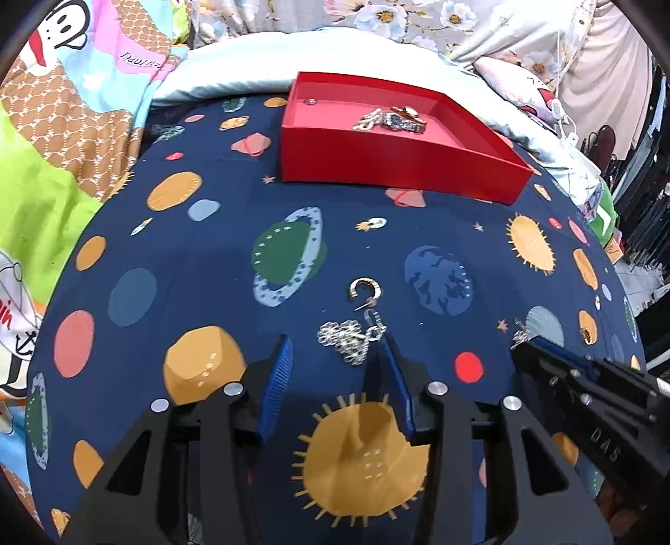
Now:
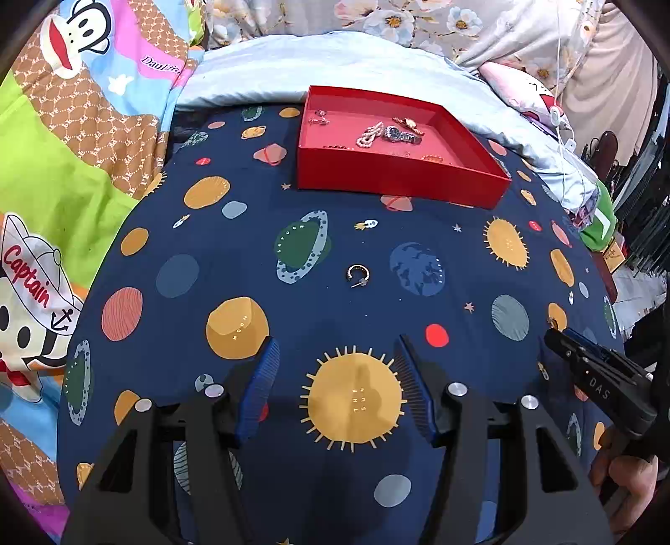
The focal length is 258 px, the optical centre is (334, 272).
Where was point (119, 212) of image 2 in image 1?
[85, 218]
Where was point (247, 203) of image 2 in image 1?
[220, 201]
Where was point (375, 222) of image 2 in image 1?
[382, 221]
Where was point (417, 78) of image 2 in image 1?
[412, 70]
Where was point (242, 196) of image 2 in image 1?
[214, 193]
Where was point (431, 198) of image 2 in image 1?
[445, 192]
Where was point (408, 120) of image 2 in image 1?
[409, 109]
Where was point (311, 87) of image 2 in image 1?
[299, 73]
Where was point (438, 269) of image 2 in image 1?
[463, 279]
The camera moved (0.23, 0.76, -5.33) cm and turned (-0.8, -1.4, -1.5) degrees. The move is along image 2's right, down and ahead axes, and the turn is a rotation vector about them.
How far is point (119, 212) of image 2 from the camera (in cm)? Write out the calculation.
In image 1: (85, 218)
Lens distortion: too large to triangulate
Depth ≈ 25.0 cm
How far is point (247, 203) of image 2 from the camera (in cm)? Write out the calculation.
In image 1: (220, 201)
Lens distortion: too large to triangulate
Depth ≈ 23.5 cm
